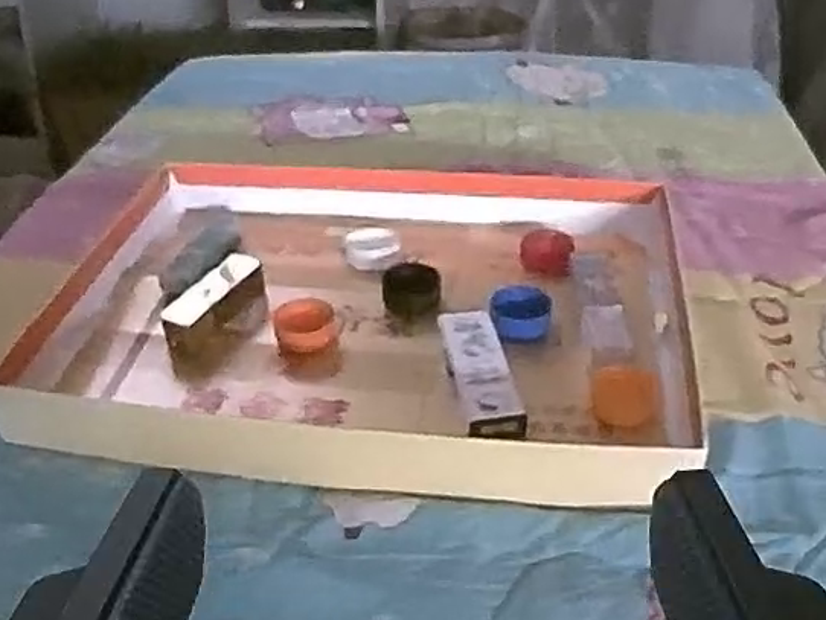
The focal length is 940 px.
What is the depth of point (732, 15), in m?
1.571
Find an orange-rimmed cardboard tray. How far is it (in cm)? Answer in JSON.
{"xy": [413, 439], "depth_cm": 34.5}
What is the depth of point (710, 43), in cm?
160.1
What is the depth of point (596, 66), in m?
0.825
